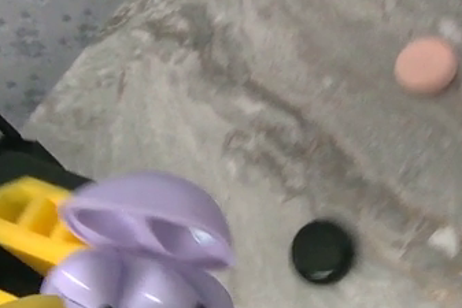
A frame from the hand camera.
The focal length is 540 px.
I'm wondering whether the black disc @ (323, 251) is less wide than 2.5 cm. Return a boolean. False
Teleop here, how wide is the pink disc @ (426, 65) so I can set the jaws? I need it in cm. The real width of the pink disc @ (426, 65) is roughly 4.9 cm.
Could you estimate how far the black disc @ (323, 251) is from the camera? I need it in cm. The camera sees the black disc @ (323, 251) at a depth of 38.9 cm.
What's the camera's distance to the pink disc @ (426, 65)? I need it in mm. The pink disc @ (426, 65) sits 426 mm from the camera.
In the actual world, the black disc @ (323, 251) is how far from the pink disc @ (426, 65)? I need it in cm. A string stretched from the black disc @ (323, 251) to the pink disc @ (426, 65) would measure 16.7 cm.
